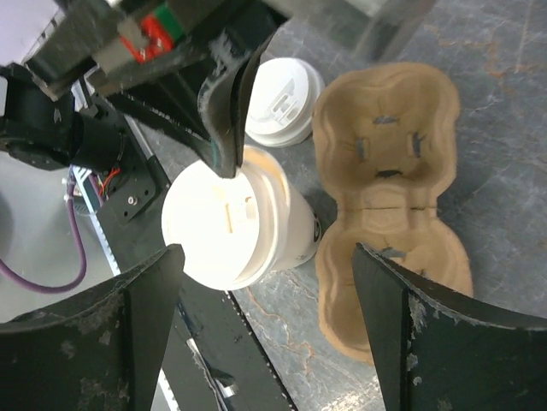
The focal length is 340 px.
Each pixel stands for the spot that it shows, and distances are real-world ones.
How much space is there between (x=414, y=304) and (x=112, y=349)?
77mm

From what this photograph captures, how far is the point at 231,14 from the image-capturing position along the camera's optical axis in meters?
0.083

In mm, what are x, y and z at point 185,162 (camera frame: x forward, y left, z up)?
(386, 100, 51)

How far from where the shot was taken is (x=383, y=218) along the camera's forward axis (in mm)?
239

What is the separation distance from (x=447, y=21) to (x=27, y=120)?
0.378 m

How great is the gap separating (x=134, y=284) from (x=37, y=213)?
0.511 metres

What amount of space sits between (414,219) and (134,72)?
8.03 inches

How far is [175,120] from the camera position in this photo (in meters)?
0.156

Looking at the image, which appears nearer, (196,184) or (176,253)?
(176,253)

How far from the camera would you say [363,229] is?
0.818ft

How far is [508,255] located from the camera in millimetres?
238

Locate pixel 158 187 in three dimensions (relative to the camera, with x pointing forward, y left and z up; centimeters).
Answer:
(39.2, 13.3, 2.1)

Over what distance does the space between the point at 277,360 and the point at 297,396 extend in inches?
1.35

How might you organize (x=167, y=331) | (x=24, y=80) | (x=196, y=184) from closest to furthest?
(x=167, y=331)
(x=196, y=184)
(x=24, y=80)

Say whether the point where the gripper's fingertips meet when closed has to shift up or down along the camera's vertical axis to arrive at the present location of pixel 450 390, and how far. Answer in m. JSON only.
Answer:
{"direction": "down", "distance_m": 0.018}

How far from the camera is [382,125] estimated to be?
282 millimetres

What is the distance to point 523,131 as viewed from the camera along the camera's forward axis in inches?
9.61

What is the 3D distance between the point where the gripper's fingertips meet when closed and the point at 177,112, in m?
0.077

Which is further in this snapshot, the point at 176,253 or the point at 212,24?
the point at 176,253

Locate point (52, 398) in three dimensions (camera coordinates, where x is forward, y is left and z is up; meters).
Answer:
(0.063, 0.042, -0.037)

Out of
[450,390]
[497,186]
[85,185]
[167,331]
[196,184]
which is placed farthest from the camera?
[85,185]

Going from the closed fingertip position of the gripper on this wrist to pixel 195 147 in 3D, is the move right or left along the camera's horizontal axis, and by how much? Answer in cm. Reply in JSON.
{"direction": "left", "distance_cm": 3.9}

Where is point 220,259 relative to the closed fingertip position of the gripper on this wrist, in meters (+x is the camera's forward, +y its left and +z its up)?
(0.055, 0.030, -0.012)

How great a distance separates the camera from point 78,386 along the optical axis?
0.068m

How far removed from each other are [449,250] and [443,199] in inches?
2.31

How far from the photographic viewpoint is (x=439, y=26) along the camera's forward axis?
280 millimetres

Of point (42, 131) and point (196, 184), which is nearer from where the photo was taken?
point (196, 184)
